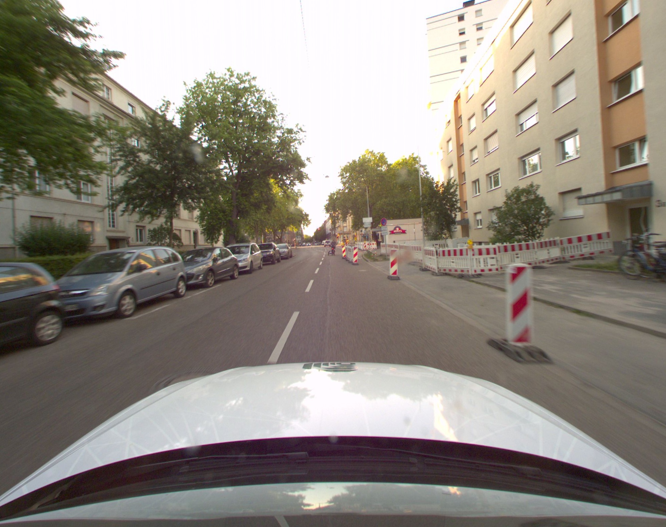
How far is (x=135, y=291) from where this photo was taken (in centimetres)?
759

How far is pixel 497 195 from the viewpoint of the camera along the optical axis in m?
23.8

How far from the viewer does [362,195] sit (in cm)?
5950

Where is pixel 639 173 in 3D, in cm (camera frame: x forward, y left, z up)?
(1249, -1175, 340)

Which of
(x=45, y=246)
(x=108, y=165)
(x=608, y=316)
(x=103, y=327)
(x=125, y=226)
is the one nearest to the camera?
(x=608, y=316)

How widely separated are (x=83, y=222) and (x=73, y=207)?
1.49m

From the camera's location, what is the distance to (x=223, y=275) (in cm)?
1324

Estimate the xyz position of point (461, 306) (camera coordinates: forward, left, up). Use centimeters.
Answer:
(738, -286, -93)

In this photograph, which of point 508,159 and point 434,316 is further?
point 508,159

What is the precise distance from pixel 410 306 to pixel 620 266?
253 inches

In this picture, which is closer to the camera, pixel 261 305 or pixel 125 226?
pixel 261 305

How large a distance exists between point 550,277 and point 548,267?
293 centimetres

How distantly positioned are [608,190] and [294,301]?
12.6 m

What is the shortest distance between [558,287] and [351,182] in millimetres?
51020

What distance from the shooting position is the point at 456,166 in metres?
32.2

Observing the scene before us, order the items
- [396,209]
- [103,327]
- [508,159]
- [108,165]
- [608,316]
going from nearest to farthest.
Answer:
[608,316], [103,327], [108,165], [508,159], [396,209]

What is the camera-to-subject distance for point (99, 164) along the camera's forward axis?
11.5 metres

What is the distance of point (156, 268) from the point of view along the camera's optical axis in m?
8.56

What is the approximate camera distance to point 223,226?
32.0 metres

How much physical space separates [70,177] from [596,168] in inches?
805

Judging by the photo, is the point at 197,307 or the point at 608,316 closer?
the point at 608,316

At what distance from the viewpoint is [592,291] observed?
25.1ft

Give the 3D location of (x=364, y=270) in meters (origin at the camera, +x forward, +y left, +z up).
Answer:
(17.07, -1.65, -0.31)
